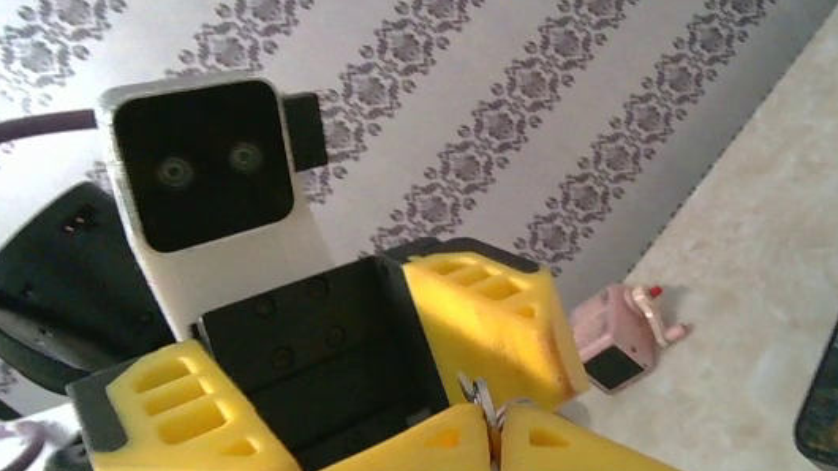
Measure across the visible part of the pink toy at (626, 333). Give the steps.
Real size ≈ 7.9 cm
Opposite edges: (600, 293), (650, 368)
Size in pixels = √((650 - 600)² + (368 - 293)²) = 90 px
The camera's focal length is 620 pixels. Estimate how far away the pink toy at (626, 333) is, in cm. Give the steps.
Distance from the camera = focal length × real size / size in pixels = 620 × 7.9 / 90 = 54.4 cm
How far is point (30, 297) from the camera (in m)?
0.21
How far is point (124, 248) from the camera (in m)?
0.22
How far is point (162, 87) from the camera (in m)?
0.16
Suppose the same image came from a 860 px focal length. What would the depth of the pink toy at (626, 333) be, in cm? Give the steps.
Distance from the camera = focal length × real size / size in pixels = 860 × 7.9 / 90 = 75.5 cm
